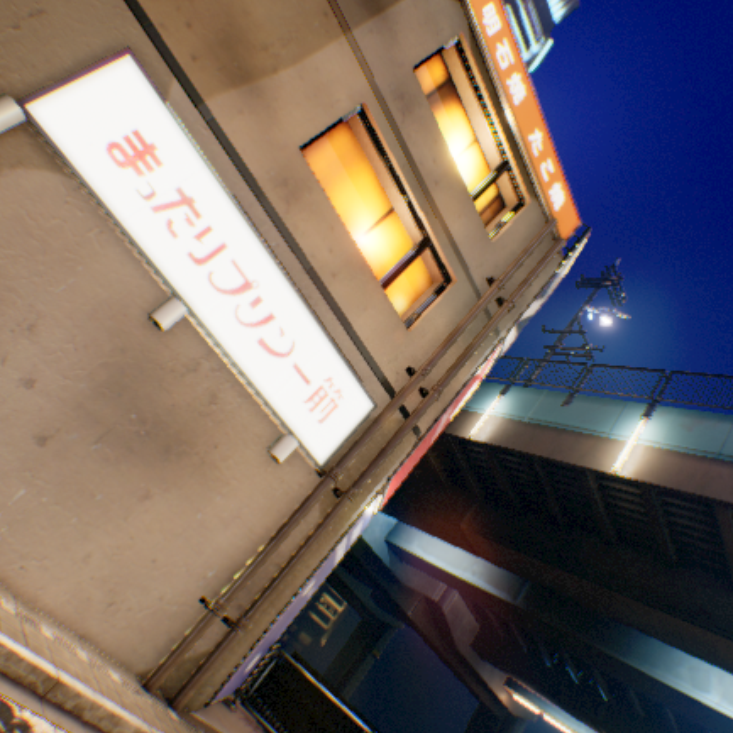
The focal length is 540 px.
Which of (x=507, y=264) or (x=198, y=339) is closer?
(x=198, y=339)

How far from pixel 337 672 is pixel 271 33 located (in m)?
52.3

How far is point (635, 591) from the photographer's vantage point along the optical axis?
14.4m

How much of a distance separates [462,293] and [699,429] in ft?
24.5

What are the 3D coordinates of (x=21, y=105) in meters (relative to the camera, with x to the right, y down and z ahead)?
(-3.79, -2.89, 6.27)

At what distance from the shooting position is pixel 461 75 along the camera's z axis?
11033mm

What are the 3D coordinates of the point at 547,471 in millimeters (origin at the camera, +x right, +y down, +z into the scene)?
(5628, 3240, 16377)

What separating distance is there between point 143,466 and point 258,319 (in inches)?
101

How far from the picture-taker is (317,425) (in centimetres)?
891

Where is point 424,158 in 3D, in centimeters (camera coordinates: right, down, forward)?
(111, -391, 1010)

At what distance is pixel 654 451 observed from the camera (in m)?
13.4

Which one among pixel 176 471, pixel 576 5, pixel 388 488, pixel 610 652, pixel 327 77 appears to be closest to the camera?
pixel 176 471

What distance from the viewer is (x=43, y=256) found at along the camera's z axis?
6.72m

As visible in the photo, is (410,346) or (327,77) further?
(410,346)

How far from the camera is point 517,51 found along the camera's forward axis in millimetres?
11196

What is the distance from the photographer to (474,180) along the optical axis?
38.6ft

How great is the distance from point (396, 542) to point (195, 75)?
24.7 metres

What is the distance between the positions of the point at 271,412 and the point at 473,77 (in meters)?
7.89

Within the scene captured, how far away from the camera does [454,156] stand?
447 inches

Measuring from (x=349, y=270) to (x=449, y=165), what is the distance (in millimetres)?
3213

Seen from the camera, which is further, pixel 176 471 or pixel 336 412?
pixel 336 412

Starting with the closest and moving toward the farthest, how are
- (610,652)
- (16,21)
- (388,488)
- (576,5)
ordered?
(16,21)
(388,488)
(610,652)
(576,5)

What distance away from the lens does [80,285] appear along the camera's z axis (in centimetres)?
697
